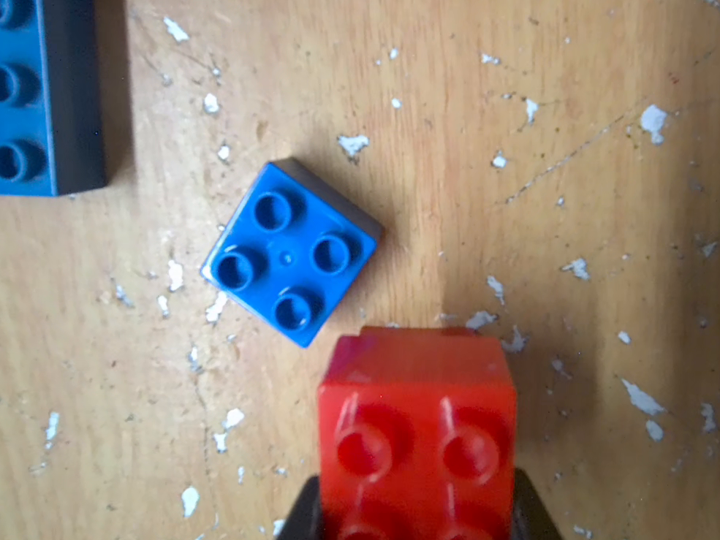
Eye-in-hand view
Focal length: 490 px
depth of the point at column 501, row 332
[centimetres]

13.6 cm from the camera.

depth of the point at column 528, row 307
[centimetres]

13.4 cm from the camera.

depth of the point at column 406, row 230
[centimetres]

13.2 cm from the camera.

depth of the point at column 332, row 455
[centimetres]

7.8 cm from the camera.

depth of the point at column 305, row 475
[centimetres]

15.4 cm from the camera.

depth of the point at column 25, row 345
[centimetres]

15.3 cm from the camera.

